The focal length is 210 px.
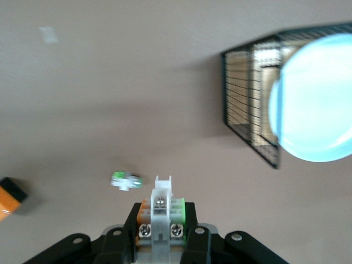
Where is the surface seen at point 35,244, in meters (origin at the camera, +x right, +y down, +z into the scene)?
(-0.386, 0.297, 0.573)

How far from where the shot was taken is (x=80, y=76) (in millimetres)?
453

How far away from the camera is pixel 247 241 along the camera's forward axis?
0.345ft

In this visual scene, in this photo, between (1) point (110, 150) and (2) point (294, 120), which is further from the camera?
(1) point (110, 150)

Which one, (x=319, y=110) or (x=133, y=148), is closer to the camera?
(x=319, y=110)

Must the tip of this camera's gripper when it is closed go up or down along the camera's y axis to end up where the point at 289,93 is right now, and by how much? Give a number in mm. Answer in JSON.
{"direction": "up", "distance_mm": 124}

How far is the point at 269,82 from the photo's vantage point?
1.011 feet

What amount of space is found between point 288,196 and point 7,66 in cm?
73.0

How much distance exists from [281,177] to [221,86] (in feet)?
0.948

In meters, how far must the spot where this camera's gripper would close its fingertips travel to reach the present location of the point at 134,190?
0.397

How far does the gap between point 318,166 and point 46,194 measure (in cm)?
69.8

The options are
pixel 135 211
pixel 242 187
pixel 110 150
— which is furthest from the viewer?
pixel 242 187

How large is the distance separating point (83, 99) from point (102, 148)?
0.120 m

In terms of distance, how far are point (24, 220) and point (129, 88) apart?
444 mm

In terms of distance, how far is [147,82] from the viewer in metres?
0.464

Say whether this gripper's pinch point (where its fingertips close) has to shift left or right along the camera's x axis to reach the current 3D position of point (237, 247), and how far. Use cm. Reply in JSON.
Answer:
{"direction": "right", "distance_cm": 3.9}

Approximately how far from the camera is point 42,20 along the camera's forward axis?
0.418 m

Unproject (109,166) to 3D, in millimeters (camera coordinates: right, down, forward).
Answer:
(-165, 76, 517)

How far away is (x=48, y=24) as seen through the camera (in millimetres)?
420

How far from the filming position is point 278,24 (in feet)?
1.448

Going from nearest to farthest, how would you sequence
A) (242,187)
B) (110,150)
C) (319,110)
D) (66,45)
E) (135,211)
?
1. (135,211)
2. (319,110)
3. (66,45)
4. (110,150)
5. (242,187)

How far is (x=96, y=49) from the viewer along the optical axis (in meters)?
0.438

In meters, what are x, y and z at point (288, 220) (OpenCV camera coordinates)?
(0.309, 0.242, 0.592)

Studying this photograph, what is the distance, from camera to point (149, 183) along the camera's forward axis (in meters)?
0.537

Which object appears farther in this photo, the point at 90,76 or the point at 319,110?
the point at 90,76

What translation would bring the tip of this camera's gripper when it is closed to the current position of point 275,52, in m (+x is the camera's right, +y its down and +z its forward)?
(0.149, -0.179, 0.138)

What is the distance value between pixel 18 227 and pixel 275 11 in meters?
0.802
